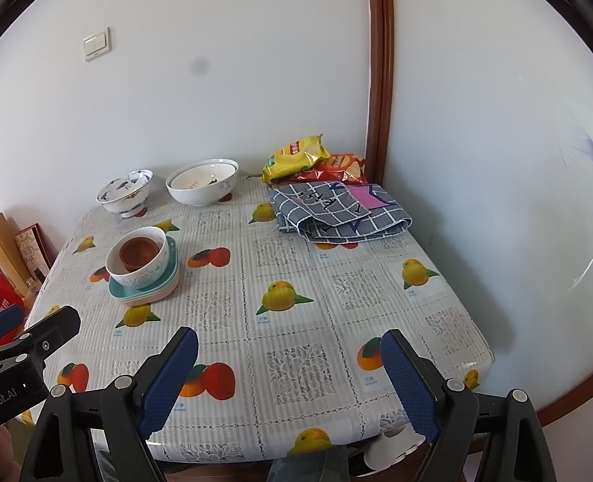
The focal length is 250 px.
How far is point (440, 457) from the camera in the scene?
3.9cm

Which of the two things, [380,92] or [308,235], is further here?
[380,92]

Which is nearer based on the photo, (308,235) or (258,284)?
(258,284)

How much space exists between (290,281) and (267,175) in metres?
0.340

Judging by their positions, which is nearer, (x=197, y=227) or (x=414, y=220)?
(x=197, y=227)

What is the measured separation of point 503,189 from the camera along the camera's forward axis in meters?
0.361

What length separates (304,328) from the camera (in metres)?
0.342

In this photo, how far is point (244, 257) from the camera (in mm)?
459

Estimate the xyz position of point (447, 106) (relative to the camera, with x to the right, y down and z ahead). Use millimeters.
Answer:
(346, -318, 452)

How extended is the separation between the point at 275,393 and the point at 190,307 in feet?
0.628

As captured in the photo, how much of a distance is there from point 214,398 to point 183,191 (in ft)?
1.479

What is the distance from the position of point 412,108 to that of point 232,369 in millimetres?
719

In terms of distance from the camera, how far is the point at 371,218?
1.665ft

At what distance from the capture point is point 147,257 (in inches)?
15.04

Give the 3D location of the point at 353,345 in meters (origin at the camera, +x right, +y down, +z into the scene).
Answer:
(0.078, 0.141, 0.320)

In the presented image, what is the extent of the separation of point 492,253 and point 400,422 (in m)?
0.379

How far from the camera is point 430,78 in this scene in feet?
1.544

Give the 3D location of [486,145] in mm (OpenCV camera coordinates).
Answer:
(378, -200, 377)

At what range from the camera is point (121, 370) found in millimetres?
270

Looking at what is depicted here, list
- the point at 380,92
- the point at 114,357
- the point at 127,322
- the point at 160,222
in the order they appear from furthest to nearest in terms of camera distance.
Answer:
the point at 380,92 > the point at 160,222 > the point at 127,322 > the point at 114,357

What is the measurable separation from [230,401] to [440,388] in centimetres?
27.4

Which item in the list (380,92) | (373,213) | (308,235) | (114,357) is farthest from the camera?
(380,92)

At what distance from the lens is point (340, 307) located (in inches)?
14.59
